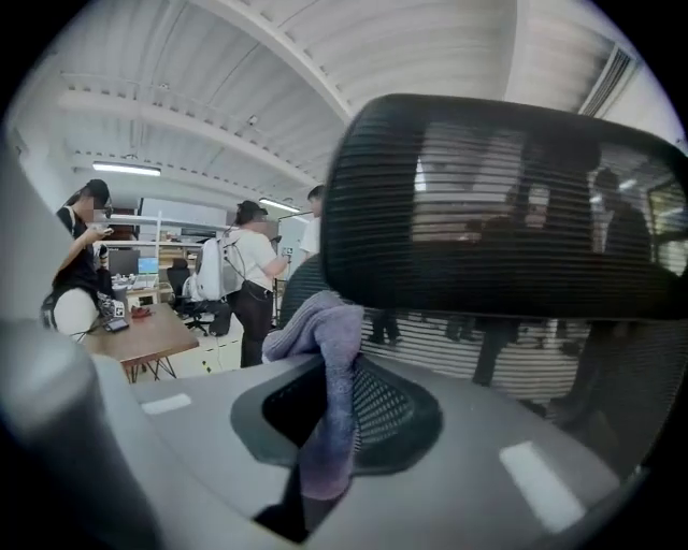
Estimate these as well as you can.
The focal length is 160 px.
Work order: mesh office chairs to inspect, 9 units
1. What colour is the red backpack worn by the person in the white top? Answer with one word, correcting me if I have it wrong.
White
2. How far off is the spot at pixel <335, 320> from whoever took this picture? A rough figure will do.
4 inches
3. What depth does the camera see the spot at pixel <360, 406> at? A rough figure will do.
3 inches
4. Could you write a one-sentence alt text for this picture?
A fisheye view of a busy workroom with people standing behind a mesh-backed office chair.
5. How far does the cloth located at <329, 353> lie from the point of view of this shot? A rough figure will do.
3 inches
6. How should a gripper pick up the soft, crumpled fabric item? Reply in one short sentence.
Pinch a loose fold gently and lift slowly so it doesn't snag on the edges around it.
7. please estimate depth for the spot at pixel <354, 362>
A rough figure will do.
4 inches
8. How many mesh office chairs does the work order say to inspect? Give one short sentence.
The work order says to inspect 9 units.
